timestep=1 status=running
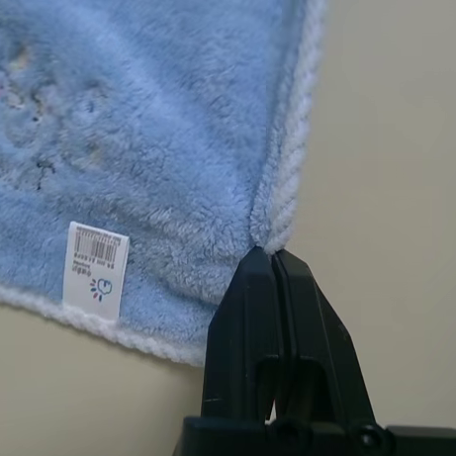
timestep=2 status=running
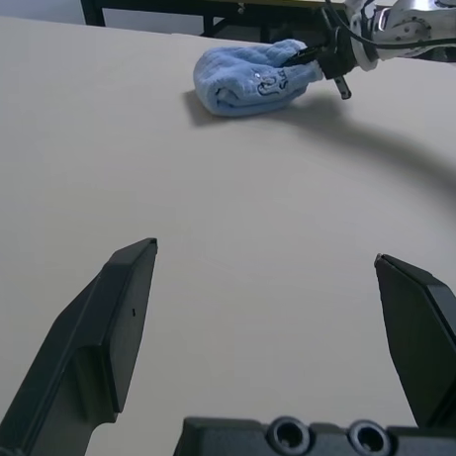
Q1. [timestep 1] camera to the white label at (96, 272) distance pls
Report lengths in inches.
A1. 5.2

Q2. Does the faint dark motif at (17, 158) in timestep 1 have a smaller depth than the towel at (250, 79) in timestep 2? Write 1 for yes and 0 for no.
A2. 1

